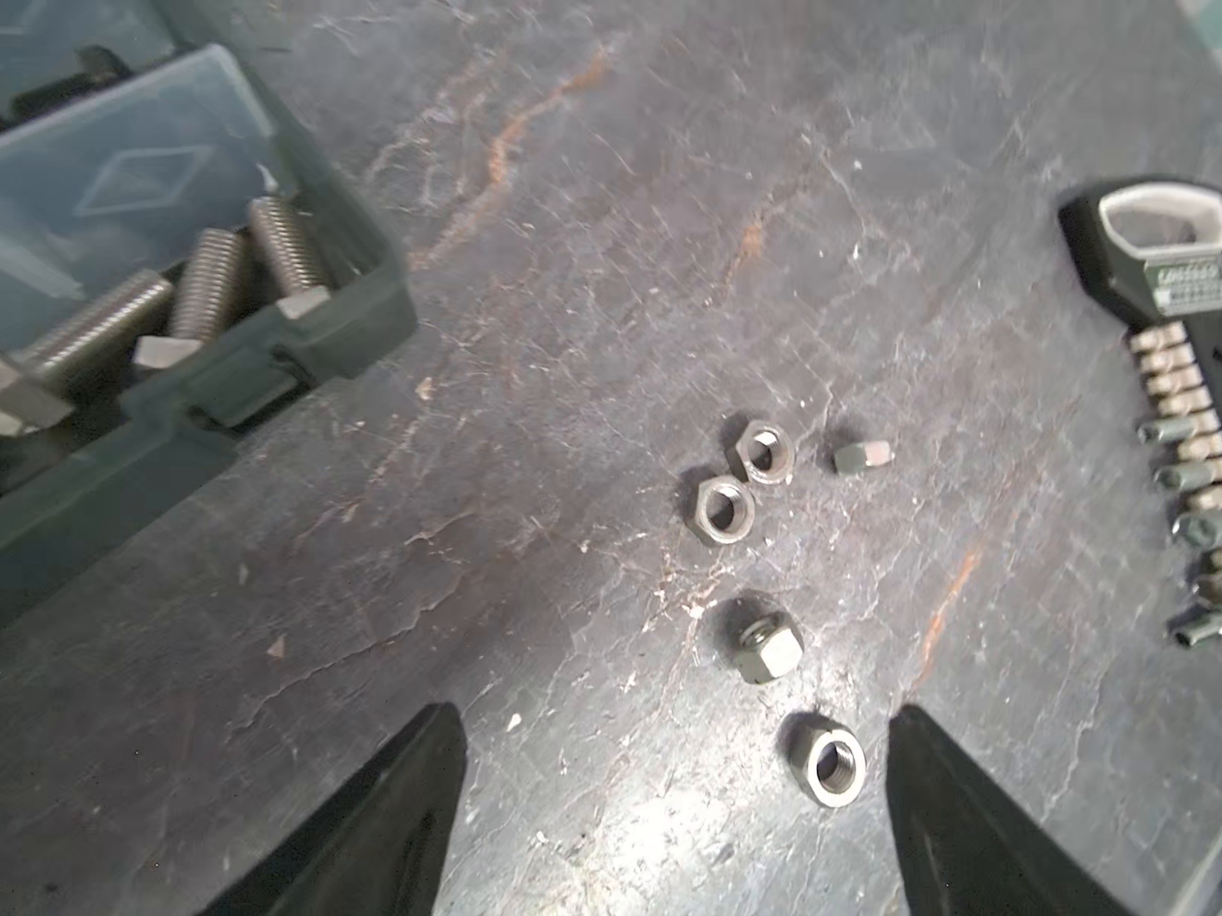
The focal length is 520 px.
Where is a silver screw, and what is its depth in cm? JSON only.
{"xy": [279, 234], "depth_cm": 16.7}
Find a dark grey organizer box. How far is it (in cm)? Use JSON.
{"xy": [59, 531], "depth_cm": 12.3}
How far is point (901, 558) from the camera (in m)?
0.22
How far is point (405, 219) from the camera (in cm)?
19.7
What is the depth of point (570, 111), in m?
0.23
